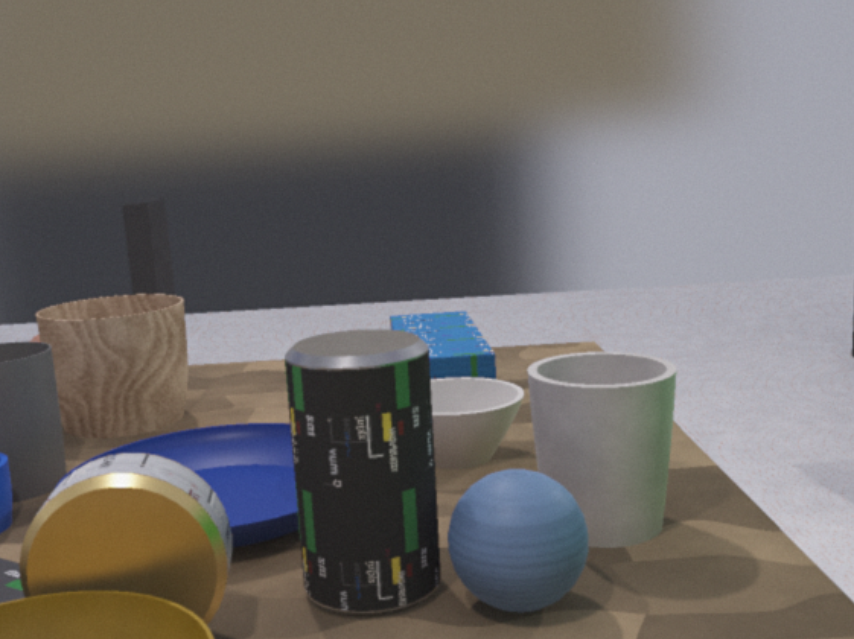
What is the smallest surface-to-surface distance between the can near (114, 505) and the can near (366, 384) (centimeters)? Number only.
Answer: 3.3
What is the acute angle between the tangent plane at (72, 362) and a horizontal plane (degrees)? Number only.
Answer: 88
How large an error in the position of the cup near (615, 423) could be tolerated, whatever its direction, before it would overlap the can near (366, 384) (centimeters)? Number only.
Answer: 6.7
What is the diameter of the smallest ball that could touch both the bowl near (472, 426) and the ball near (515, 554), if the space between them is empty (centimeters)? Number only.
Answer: 13.2
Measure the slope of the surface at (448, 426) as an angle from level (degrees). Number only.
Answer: 67
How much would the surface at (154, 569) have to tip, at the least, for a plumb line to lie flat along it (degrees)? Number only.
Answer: 0
